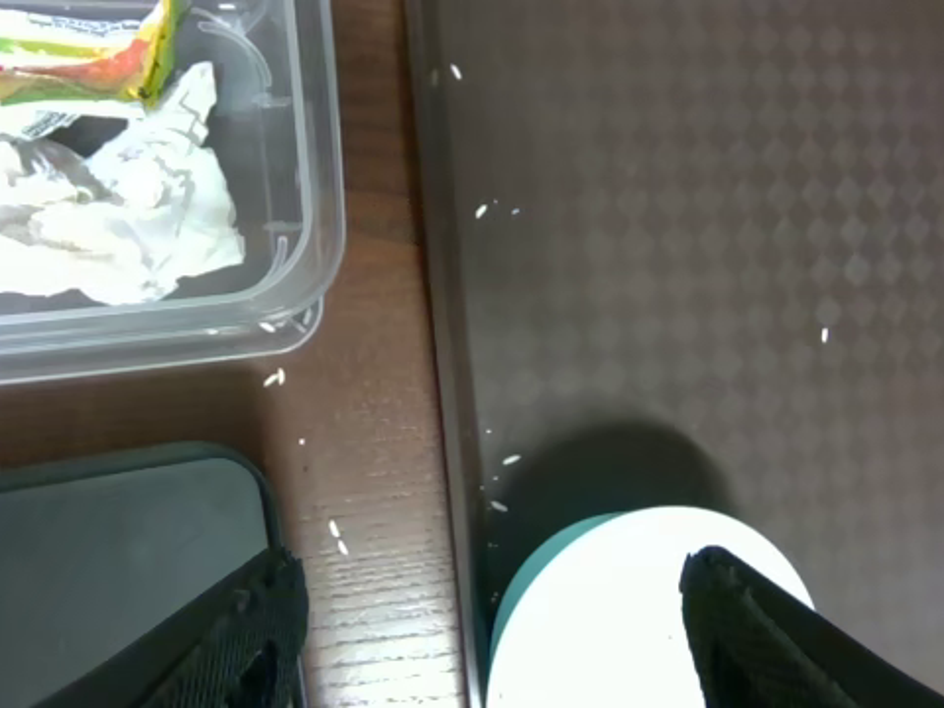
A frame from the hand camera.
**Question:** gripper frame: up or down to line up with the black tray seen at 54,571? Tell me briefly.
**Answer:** Move down.

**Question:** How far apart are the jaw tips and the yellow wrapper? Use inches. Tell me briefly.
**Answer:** Approximately 8 inches.

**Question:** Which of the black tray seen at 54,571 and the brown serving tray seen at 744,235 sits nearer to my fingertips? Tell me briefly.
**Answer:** Looks like the black tray.

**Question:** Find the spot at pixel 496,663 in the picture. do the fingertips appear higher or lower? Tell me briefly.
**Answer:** In the picture, the fingertips appear higher than the spot at pixel 496,663.

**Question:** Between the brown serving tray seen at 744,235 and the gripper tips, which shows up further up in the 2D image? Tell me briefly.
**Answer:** The brown serving tray seen at 744,235 is further up in the 2D image.

